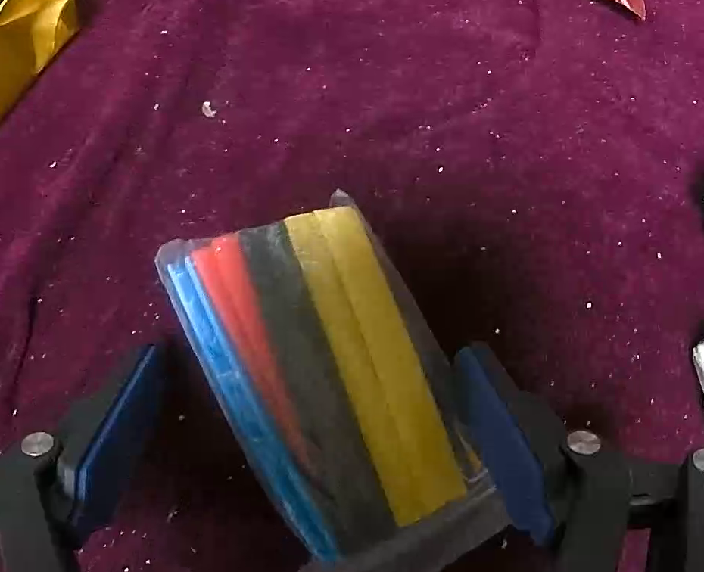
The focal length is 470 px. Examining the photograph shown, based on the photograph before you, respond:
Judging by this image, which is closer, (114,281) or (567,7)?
(114,281)

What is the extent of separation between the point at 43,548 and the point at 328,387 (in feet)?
0.22

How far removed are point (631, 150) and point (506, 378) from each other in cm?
12.2

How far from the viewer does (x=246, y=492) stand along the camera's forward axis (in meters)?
0.12

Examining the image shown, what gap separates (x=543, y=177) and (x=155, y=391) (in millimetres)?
139

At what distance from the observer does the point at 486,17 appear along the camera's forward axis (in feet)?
0.59

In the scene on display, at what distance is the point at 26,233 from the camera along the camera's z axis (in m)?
0.14

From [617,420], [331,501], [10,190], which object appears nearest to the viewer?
[331,501]

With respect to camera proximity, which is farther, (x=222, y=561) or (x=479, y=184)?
(x=479, y=184)

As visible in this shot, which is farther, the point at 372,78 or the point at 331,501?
the point at 372,78

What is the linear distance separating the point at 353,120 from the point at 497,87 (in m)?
0.06

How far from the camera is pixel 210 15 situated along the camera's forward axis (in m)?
0.18

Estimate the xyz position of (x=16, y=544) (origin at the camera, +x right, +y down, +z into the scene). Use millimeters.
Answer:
(-47, 40, 47)

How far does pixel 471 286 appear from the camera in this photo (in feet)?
0.45

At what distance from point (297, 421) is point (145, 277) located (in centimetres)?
7.0

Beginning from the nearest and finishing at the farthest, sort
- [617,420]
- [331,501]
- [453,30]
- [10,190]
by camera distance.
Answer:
1. [331,501]
2. [617,420]
3. [10,190]
4. [453,30]

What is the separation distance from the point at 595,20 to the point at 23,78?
285mm

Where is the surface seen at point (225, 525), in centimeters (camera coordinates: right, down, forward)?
(-3.2, 6.6, 11.1)

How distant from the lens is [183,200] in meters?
0.14

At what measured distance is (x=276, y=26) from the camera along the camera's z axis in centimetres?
17.5

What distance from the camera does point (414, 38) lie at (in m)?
0.17

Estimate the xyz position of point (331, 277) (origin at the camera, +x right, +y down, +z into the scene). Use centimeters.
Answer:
(-0.5, -0.2, 10.8)

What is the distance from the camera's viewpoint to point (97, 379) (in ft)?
0.40
